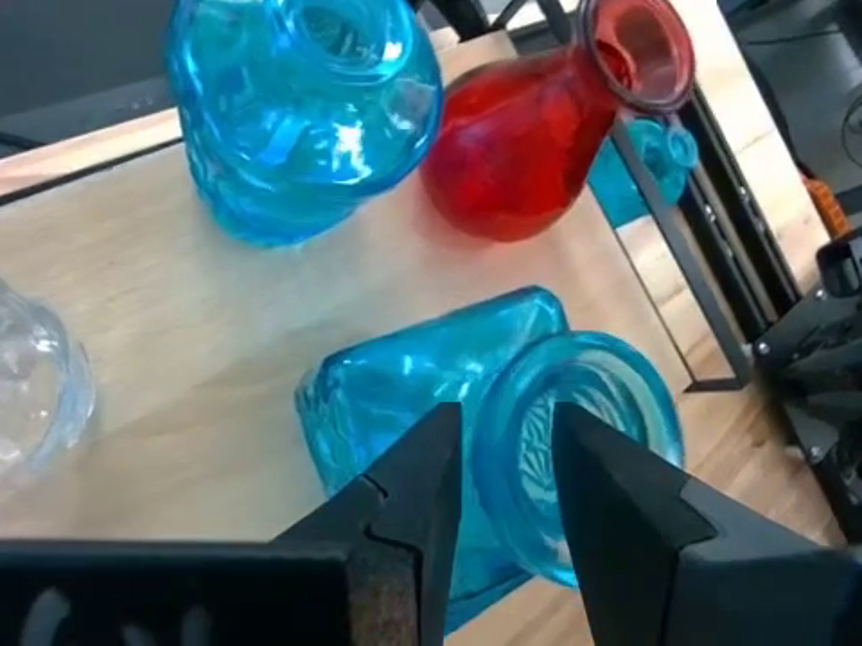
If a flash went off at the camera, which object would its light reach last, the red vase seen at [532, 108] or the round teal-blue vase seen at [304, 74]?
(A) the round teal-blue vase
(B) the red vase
(B)

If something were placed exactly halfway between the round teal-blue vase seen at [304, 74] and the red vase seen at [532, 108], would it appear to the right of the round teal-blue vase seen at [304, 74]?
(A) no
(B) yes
(B)

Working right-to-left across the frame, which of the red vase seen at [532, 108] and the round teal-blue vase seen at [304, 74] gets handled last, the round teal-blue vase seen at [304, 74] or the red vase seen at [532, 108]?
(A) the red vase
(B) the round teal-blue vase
(B)

